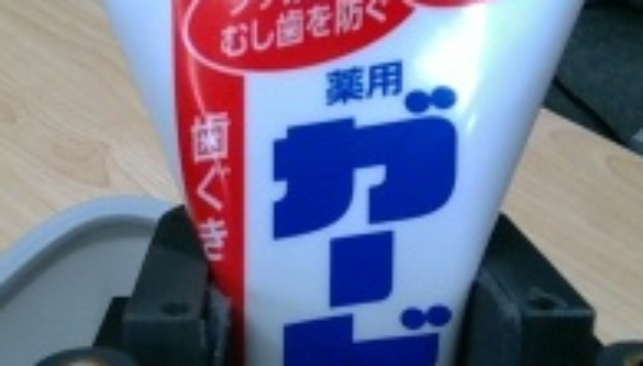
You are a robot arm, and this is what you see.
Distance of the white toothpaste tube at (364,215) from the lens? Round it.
~0.08 m.

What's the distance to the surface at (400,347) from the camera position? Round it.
~0.08 m.

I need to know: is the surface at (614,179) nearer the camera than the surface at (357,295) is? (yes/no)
No.

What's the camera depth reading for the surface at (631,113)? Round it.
~1.32 m.

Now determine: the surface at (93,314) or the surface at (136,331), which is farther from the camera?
The surface at (93,314).

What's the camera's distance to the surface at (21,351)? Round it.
~0.15 m.

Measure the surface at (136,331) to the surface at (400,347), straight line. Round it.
~0.03 m.

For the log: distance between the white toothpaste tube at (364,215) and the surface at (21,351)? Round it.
~0.10 m.

